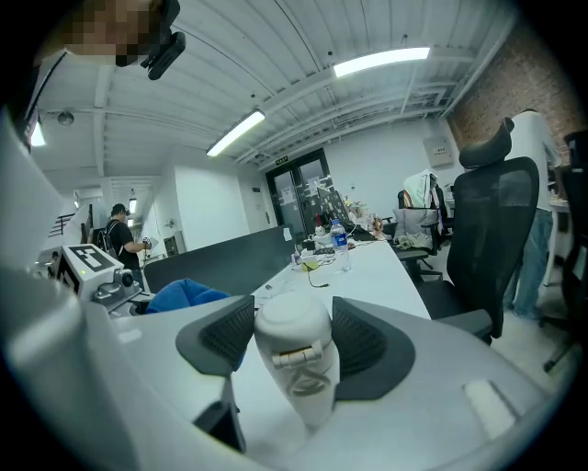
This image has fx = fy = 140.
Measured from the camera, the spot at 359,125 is 2.42 metres away.
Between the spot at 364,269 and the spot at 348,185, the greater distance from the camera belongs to the spot at 348,185.
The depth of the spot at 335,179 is 3.26 metres.
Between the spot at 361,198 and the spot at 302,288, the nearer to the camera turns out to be the spot at 302,288.
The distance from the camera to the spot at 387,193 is 2.76 metres.
